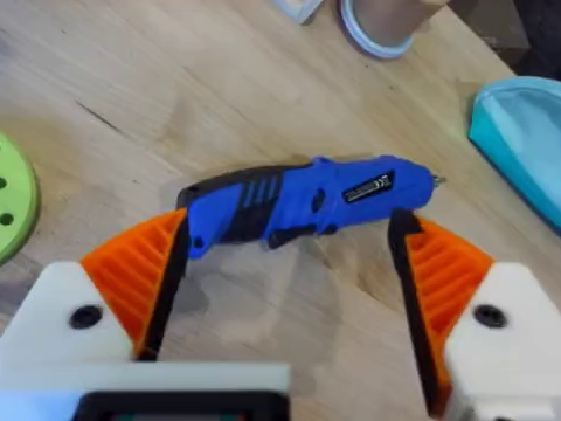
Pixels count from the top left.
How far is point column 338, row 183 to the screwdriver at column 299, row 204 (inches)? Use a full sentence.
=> The distance of point column 338, row 183 from the screwdriver at column 299, row 204 is about 1.3 in.
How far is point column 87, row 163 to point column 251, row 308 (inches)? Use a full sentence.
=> The distance of point column 87, row 163 from point column 251, row 308 is about 5.5 in.
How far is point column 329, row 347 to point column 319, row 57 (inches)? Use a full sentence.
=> The distance of point column 329, row 347 from point column 319, row 57 is about 9.1 in.
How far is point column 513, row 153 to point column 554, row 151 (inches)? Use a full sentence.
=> The distance of point column 513, row 153 from point column 554, row 151 is about 1.4 in.
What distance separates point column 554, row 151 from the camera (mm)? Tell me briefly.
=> Point column 554, row 151 is at a depth of 394 mm.
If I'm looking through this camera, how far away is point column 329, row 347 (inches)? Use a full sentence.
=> From the lens, point column 329, row 347 is about 12.2 in away.
